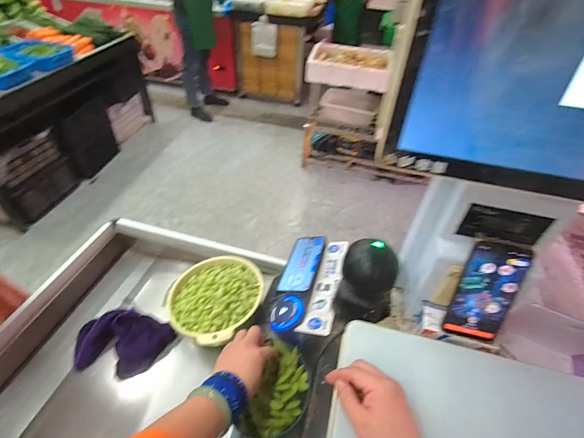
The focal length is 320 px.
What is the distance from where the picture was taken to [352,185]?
8.309 feet

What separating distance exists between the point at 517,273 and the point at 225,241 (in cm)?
188.8

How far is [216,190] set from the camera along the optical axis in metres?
2.454

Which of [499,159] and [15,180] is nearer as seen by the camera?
[499,159]

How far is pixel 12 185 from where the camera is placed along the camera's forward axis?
1.847 m

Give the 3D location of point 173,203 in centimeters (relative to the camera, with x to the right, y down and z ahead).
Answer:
(-83.4, -11.2, 228.1)

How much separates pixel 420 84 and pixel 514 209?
22.1 centimetres

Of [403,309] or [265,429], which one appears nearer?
[265,429]

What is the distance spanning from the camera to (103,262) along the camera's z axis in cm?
84.9

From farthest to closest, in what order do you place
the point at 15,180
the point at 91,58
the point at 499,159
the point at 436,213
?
the point at 91,58, the point at 15,180, the point at 436,213, the point at 499,159

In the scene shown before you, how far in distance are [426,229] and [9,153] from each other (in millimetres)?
2181

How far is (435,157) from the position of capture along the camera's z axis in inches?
14.38

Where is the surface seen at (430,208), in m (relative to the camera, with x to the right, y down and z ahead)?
(0.215, -0.017, 0.506)

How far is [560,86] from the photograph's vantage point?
30.6 centimetres

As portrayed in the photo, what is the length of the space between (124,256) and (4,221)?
1522mm

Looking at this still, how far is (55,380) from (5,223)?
5.407 feet

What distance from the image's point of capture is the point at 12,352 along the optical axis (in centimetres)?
65.7

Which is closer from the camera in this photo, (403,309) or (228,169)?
(403,309)

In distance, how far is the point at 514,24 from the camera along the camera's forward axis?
0.957 ft

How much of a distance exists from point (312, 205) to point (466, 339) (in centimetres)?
173.3

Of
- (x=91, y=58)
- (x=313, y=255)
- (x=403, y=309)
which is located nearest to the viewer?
(x=403, y=309)

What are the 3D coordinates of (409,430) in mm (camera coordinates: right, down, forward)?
(118, 211, 325)

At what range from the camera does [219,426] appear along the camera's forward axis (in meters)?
0.406
